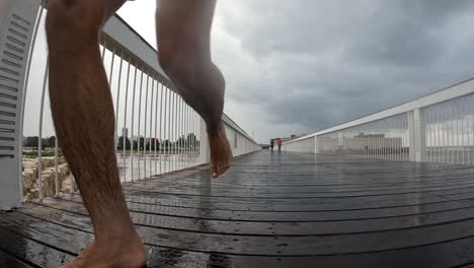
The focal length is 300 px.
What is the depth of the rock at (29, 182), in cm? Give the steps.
Edge pixels: (27, 168), (24, 195)
Real size ≈ 20.1 cm
Size in the image = sqrt((27 - 24)^2 + (195 - 168)^2) = 27 px
Distance from the camera = focal length * real size / size in the image = 300 * 20.1 / 27 = 223.3 cm
